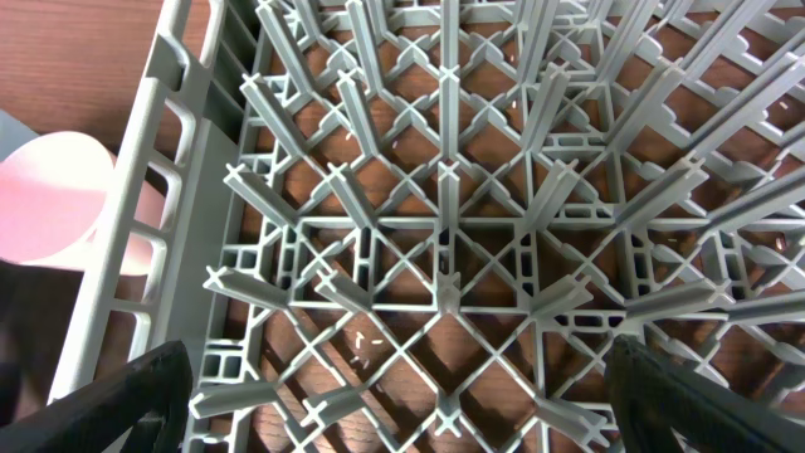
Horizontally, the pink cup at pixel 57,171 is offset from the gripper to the left.
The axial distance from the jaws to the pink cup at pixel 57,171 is 0.141 meters.
